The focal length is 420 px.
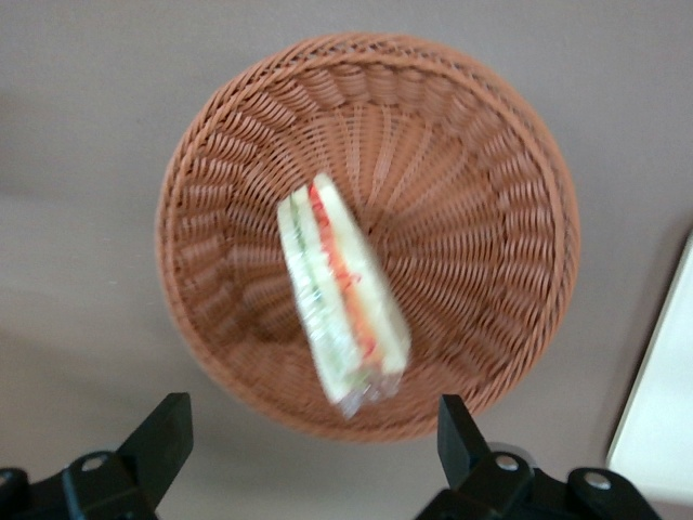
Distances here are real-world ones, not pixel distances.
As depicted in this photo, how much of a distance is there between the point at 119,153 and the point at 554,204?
32.8 cm

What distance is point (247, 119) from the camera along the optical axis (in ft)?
0.933

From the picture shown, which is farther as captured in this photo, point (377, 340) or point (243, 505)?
point (243, 505)

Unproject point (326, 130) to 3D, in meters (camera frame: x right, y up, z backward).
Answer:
(-0.017, 0.100, -0.309)

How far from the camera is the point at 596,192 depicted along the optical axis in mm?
324

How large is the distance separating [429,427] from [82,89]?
0.375m

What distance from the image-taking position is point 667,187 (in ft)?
1.052

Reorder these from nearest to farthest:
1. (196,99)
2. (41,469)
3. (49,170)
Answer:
1. (196,99)
2. (49,170)
3. (41,469)

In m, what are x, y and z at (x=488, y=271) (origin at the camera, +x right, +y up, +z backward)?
(0.111, -0.005, -0.334)

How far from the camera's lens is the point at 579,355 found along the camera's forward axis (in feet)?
1.193

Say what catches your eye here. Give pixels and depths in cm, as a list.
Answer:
- sandwich (340,294): 25.7 cm
- basket (478,217): 32.1 cm

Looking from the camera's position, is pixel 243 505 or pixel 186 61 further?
pixel 243 505

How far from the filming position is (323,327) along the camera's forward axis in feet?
0.825

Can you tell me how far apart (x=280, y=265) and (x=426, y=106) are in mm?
161

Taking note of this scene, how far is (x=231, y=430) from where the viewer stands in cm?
40.4

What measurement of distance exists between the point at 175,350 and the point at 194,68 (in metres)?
0.239

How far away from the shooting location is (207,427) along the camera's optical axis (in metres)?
0.404

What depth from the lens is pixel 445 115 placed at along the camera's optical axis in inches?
11.45
